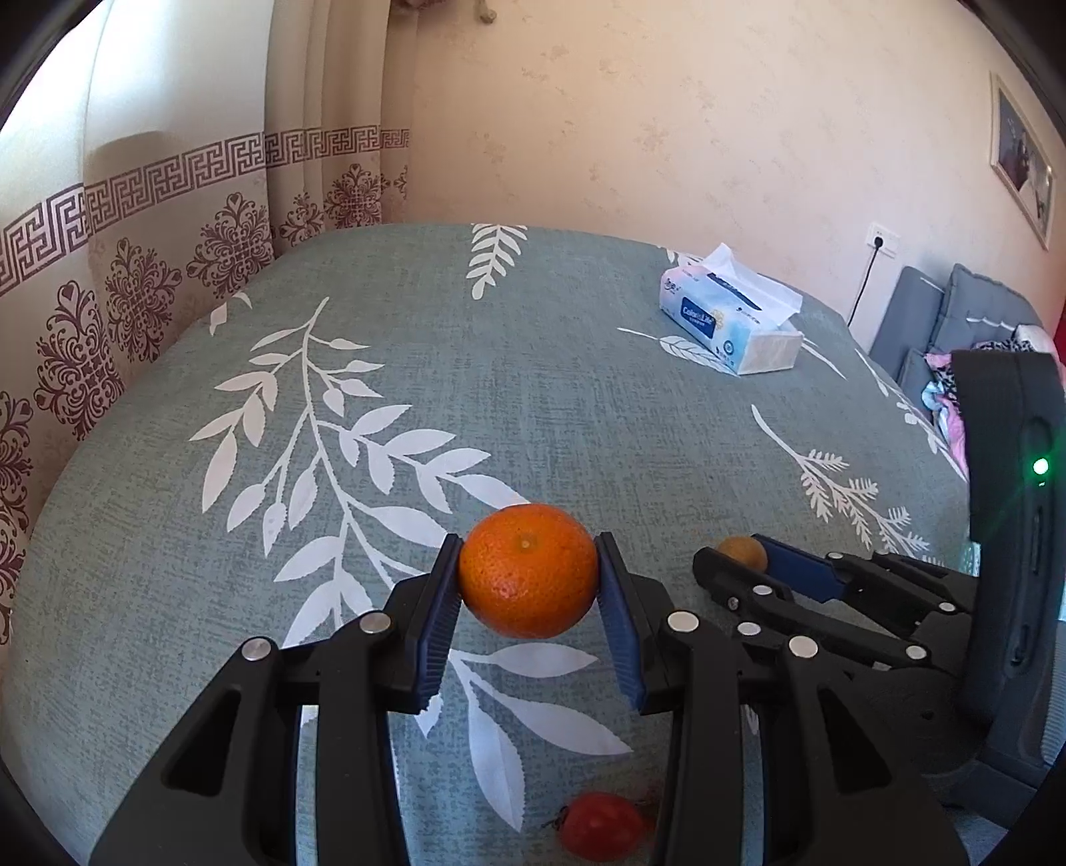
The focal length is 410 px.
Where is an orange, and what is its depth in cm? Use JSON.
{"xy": [527, 563], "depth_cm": 9.8}
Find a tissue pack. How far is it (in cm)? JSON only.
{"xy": [738, 320], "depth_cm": 29.5}
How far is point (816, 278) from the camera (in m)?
1.020
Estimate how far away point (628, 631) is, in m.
0.077
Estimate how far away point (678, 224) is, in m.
0.957
